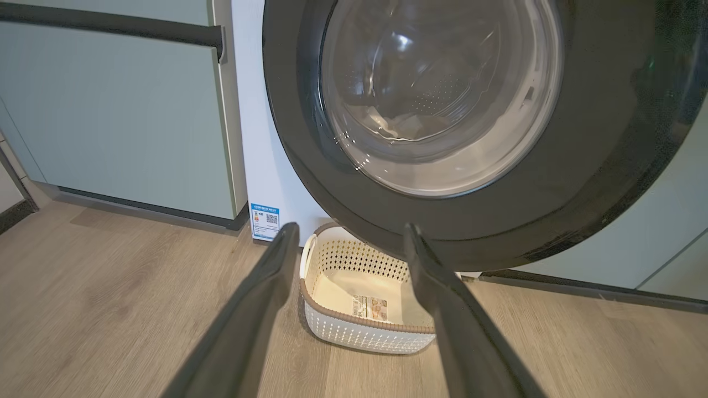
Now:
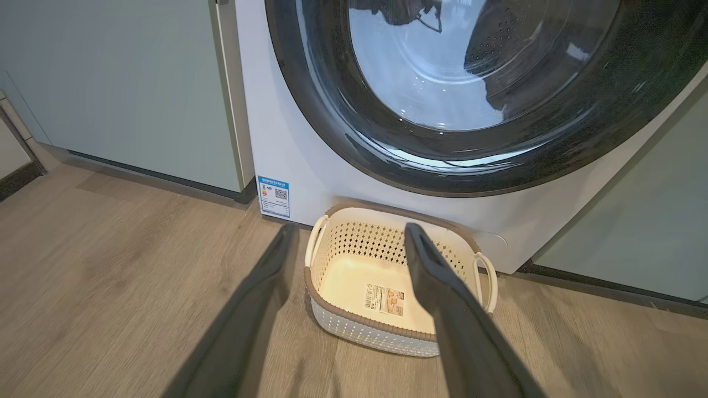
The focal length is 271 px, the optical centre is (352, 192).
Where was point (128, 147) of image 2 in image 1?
[127, 182]
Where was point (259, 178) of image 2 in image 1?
[251, 205]
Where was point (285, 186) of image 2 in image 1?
[276, 211]
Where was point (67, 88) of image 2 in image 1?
[73, 131]
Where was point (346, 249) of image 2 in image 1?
[332, 265]
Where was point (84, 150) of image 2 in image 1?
[81, 187]
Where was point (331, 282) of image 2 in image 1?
[321, 294]
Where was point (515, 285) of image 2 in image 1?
[482, 287]
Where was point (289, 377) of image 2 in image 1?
[288, 382]
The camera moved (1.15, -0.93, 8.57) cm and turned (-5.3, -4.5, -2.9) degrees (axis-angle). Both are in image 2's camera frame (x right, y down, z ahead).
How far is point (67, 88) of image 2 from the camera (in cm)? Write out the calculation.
Match in image 1: (73, 131)
Lens distortion: too large to triangulate
Estimated depth ≈ 50.9 cm
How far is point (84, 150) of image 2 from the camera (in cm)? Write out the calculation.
Match in image 1: (81, 187)
Lens distortion: too large to triangulate
Estimated depth ≈ 63.1 cm
